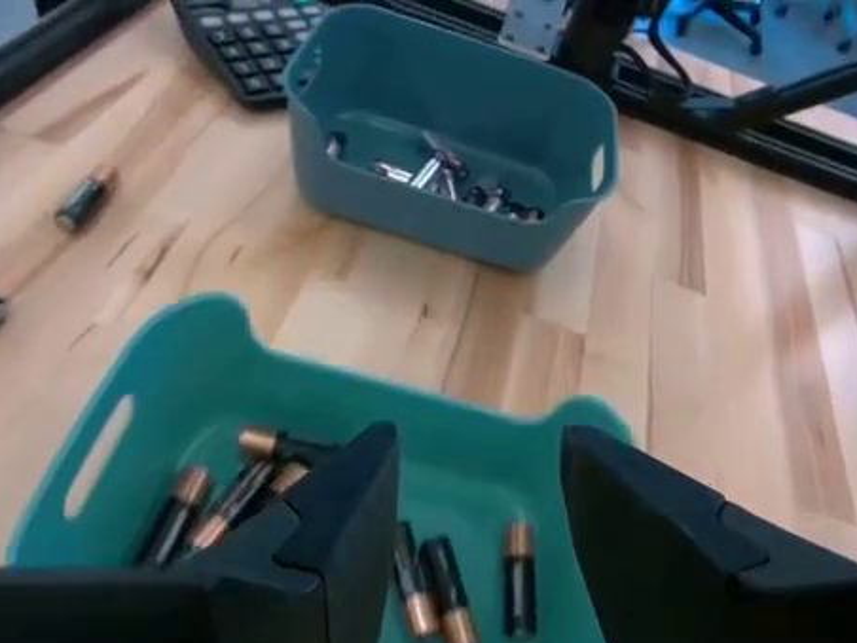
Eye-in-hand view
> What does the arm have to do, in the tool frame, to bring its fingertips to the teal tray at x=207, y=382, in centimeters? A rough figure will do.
11 centimeters left, 5 centimeters down and 15 centimeters forward
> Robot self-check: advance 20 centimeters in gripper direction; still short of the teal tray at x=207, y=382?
no
